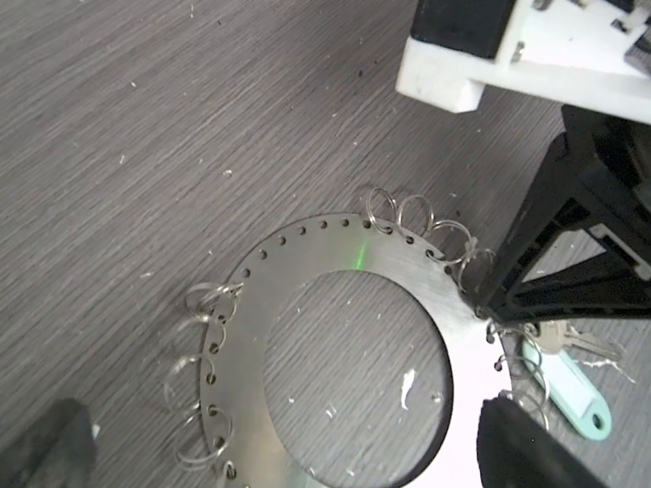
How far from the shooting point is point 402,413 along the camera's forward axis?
0.23 meters

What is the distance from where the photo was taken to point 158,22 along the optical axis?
0.25m

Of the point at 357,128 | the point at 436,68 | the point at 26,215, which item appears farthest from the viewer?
the point at 357,128

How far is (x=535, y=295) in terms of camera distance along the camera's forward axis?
0.717 feet

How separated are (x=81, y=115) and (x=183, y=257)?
9.0 cm

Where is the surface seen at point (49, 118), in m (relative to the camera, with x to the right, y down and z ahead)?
(-0.142, -0.060, 0.220)

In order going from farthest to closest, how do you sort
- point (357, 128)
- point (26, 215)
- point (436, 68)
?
point (357, 128) → point (26, 215) → point (436, 68)

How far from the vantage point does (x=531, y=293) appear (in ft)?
0.72

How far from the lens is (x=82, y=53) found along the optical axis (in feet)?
0.76

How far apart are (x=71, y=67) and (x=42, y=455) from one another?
212mm

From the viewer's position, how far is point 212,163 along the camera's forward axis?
9.22 inches

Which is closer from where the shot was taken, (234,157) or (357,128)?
(234,157)

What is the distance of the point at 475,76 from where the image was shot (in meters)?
0.16

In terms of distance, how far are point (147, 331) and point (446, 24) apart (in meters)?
0.17

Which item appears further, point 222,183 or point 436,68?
point 222,183

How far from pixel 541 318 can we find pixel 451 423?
5.8 cm

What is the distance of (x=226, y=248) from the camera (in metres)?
0.23

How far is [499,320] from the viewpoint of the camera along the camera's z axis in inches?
9.20

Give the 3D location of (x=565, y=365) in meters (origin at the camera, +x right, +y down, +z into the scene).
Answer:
(0.111, 0.050, 0.245)

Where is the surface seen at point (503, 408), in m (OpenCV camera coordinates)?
(0.032, 0.027, 0.096)

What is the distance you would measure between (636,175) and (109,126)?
22.6 cm

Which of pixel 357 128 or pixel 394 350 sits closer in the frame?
pixel 394 350

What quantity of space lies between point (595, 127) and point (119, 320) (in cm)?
20.6
